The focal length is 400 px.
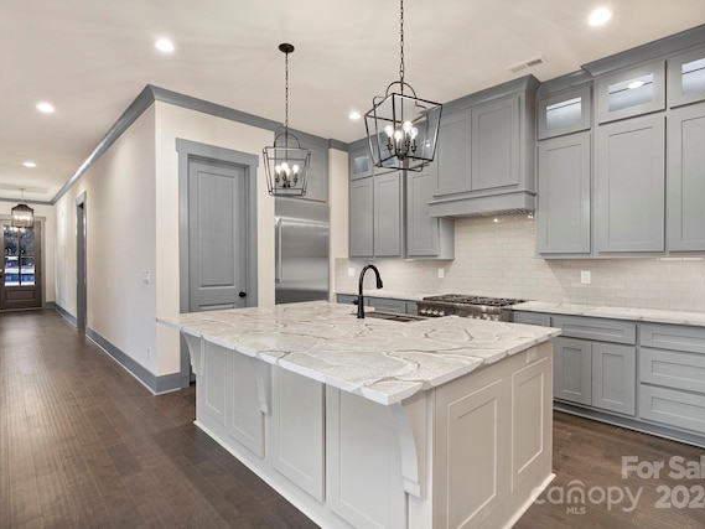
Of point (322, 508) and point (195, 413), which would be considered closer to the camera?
point (322, 508)

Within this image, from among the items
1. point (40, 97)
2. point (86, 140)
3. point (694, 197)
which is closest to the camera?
point (694, 197)

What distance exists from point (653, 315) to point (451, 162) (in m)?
2.21

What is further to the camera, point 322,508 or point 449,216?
point 449,216

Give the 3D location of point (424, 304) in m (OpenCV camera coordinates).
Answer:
(0.74, 0.41, 4.11)

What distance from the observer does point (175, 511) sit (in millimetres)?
2050

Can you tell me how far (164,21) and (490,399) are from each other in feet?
9.95

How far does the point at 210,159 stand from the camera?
4.17 meters

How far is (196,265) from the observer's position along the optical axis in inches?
161

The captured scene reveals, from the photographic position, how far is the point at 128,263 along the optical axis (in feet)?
14.7

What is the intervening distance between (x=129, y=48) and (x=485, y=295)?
3901mm

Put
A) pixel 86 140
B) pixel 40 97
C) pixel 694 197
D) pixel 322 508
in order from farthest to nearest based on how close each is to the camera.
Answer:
pixel 86 140, pixel 40 97, pixel 694 197, pixel 322 508

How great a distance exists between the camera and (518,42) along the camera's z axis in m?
2.98

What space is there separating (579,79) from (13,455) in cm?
510

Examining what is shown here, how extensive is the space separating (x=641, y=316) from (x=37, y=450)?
14.1 ft

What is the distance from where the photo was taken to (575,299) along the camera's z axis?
370 centimetres

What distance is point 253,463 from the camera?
2.42m

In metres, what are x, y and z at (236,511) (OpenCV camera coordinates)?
(-0.59, 1.26, 2.05)

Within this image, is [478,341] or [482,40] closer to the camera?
[478,341]

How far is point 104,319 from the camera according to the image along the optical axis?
5.50 metres

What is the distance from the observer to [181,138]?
12.8ft

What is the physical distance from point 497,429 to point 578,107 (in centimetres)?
297

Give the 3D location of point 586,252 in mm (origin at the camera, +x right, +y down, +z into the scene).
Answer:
(1976, -104, 3382)
